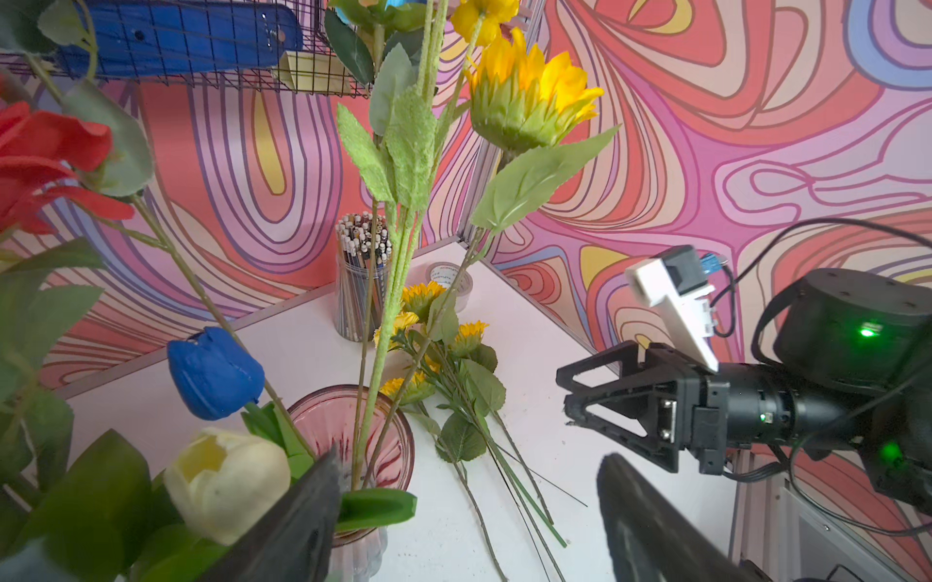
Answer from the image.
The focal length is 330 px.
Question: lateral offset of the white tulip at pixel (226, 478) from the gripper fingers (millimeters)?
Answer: Left by 82mm

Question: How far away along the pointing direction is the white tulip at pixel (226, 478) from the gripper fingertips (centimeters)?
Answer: 0.9cm

